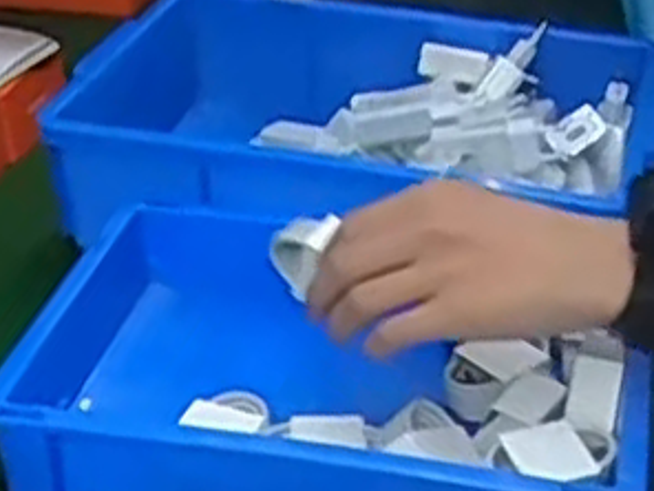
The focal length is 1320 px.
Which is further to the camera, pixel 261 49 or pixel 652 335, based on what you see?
pixel 261 49

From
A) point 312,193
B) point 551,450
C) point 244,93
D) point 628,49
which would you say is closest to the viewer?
point 551,450

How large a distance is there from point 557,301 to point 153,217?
0.290m

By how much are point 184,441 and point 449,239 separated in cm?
15.2

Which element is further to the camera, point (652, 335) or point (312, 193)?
point (312, 193)

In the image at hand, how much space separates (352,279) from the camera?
0.617 metres

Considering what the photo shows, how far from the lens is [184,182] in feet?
2.658

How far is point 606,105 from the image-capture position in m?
0.927

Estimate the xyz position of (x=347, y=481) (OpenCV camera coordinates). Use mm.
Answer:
(10, 107, 603)

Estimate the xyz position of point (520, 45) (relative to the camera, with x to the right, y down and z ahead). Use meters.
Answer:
(0.132, -0.137, 0.895)

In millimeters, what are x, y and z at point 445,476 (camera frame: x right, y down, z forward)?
(53, 103, 587)

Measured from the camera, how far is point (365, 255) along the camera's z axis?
61.7 centimetres

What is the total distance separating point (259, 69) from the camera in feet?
3.339

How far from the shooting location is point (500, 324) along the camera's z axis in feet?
1.989

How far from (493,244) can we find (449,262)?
2.2cm

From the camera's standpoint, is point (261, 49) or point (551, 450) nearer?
point (551, 450)

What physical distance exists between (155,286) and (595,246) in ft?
1.006

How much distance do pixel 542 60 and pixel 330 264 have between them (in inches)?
13.86

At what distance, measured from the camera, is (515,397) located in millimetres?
650

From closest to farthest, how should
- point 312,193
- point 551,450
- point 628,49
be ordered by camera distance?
point 551,450, point 312,193, point 628,49

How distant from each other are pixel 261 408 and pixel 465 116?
0.880 ft

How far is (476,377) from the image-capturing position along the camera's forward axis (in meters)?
0.704

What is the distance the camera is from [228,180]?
0.806 m
